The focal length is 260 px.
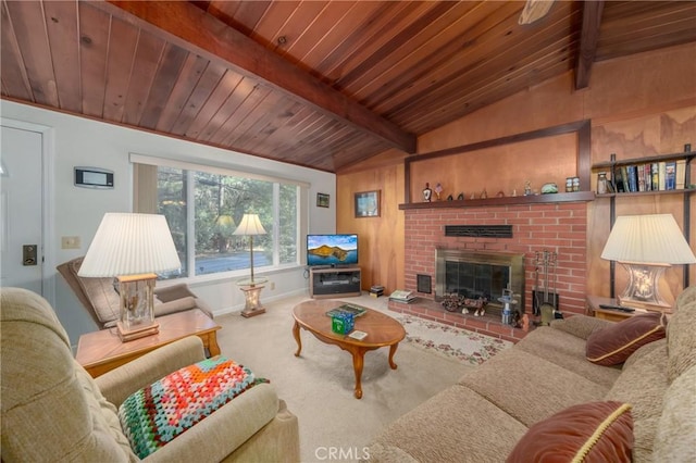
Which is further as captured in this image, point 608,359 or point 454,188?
point 454,188

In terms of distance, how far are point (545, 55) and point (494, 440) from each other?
10.4 feet

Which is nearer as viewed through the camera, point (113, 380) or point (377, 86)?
point (113, 380)

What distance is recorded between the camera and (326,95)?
7.92 ft

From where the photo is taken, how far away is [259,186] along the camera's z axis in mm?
3861

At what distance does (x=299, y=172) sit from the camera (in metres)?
4.27

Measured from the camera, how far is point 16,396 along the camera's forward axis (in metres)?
0.43

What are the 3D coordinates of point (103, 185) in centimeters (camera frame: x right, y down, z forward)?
(-236, -45, 248)

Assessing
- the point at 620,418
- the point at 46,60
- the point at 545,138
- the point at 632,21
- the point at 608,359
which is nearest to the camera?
the point at 620,418

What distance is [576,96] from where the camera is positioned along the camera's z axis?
2.66 metres

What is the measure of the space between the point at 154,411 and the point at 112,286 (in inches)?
61.3

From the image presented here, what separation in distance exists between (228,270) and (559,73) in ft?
15.1

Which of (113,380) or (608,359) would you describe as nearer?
(113,380)

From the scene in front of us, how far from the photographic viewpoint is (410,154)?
3.84m

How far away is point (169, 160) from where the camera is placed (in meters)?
2.88

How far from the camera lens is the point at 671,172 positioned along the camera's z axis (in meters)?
2.17

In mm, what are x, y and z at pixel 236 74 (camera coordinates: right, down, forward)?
(-872, -1229, 2008)

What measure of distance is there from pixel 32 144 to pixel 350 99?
281 cm

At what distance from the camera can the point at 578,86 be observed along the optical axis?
2.61 m

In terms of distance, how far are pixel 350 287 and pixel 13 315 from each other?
152 inches

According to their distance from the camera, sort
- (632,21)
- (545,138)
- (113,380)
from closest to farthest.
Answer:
1. (113,380)
2. (632,21)
3. (545,138)

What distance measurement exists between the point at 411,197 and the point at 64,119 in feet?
12.7

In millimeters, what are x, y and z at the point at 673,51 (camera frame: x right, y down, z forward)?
(2859, -1580, 2254)
